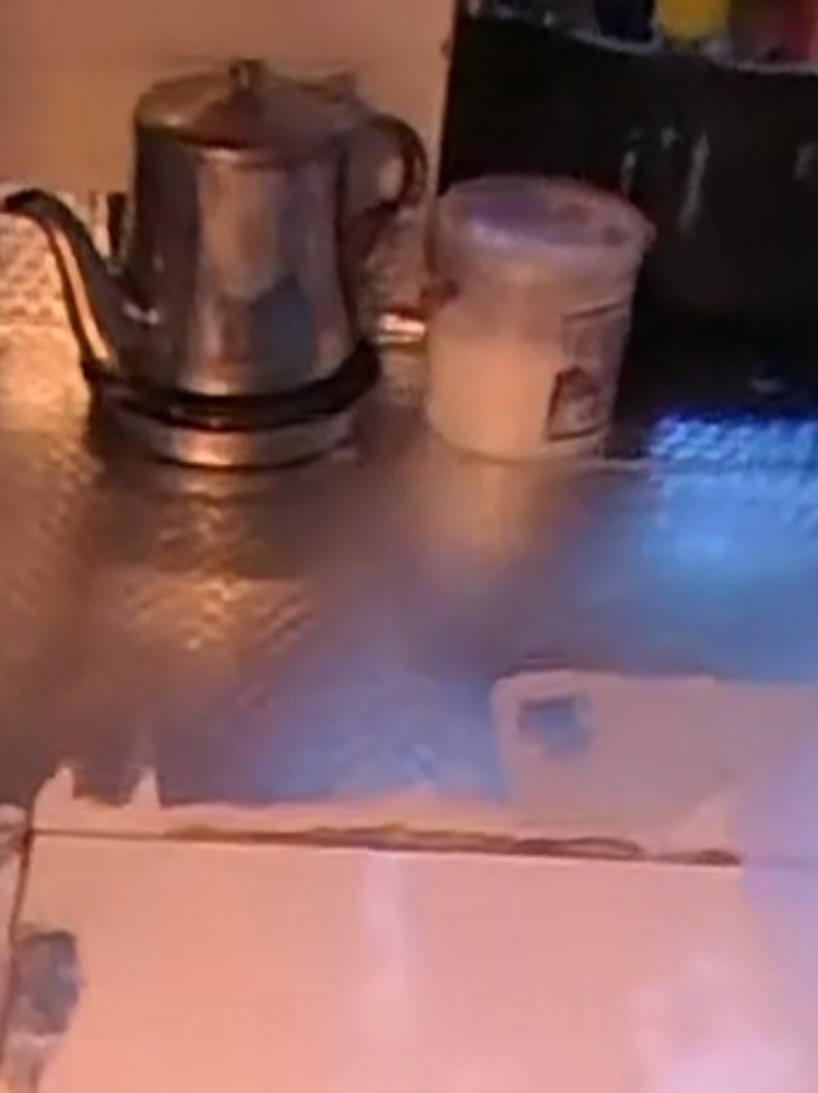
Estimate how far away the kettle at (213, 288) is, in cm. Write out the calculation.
Opposite edges: (1, 200), (421, 200)
Actual size ~ 17.6 cm
Apparent size = 421 - 1 = 420 px
Focal length ~ 1880 px
Depth = focal length * actual size / apparent size = 1880 * 17.6 / 420 = 78.8 cm
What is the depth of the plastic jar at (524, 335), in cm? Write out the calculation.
Opposite edges: (539, 175), (539, 460)
Actual size ~ 12.3 cm
Apparent size = 460 - 175 = 285 px
Depth = focal length * actual size / apparent size = 1880 * 12.3 / 285 = 81.1 cm
